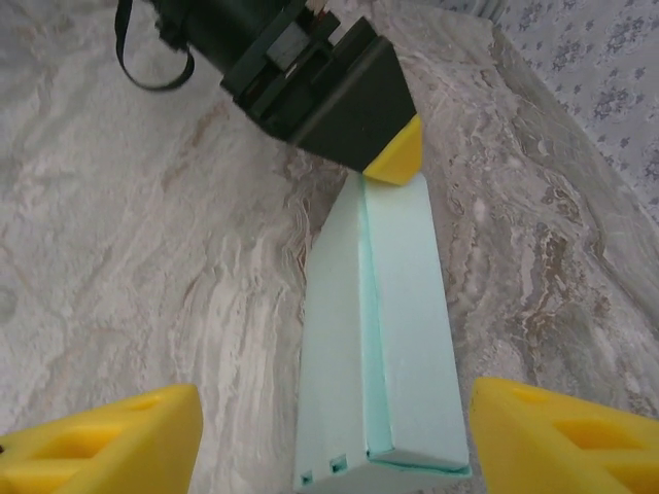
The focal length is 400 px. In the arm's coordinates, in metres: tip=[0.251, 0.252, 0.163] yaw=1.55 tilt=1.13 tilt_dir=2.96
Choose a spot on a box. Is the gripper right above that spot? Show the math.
Box: at (386, 341)
Where the gripper would land: (246, 486)
Error right in the picture: about 0.034 m
Error up in the picture: about 0.037 m
Picture right, in the arm's axes = (cos(yaw), sin(yaw)) = (cos(1.55), sin(1.55)) = (0.021, 1.000)
Picture up, in the arm's axes = (-sin(yaw), cos(yaw)) = (-1.000, 0.021)
Move = error right * picture right + error up * picture up = 0.034 * (0.021, 1.000) + 0.037 * (-1.000, 0.021) = (-0.036, 0.035) m
New position = tip + move = (0.251, 0.252) + (-0.036, 0.035) = (0.215, 0.287) m
Distance to move = sqrt((-0.036)^2 + 0.035^2) = 0.050 m
Lined up (within 0.02 m)? 0.050 >= 0.02, so no
